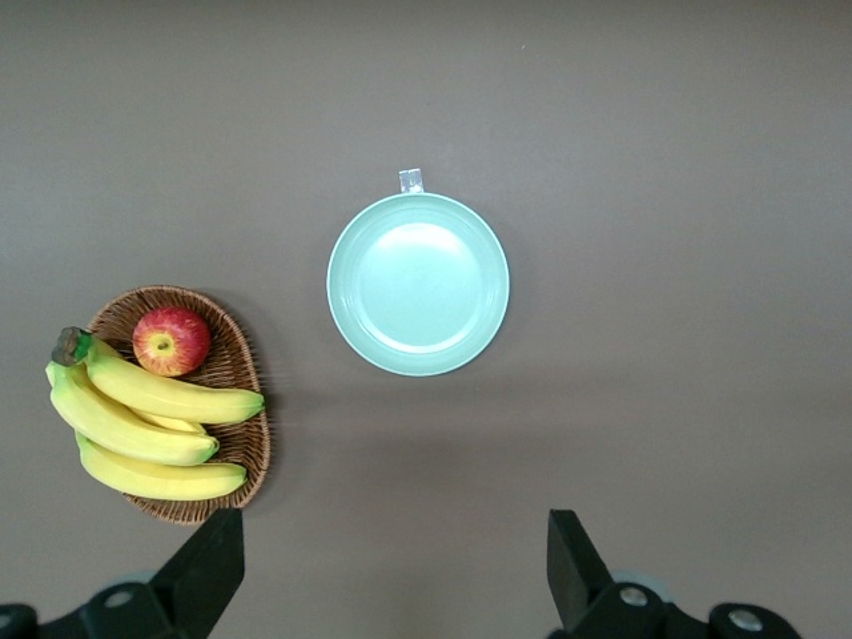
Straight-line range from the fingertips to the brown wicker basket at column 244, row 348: 44.6 centimetres.
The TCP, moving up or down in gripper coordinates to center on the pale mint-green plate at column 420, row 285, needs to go 7.0 centimetres up.
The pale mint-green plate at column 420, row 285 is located 42.2 centimetres from the end effector's fingertips.
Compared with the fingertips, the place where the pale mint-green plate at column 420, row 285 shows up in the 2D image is higher.
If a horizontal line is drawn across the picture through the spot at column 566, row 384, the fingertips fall below it.
